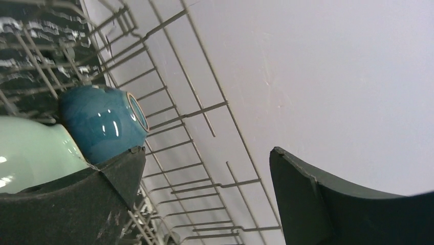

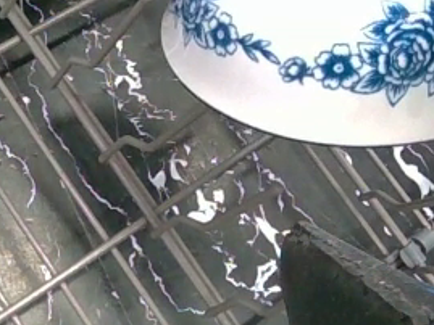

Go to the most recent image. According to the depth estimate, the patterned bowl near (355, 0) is 0.186m from the camera.
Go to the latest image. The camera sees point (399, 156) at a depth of 0.435m.
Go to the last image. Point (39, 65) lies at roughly 0.368m from the camera.
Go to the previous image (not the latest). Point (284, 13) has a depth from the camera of 0.321m.
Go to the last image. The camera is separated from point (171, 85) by 0.394m.
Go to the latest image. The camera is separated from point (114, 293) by 0.350m.
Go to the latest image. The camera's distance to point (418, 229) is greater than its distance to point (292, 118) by 0.190m.
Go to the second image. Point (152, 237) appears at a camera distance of 0.366m.
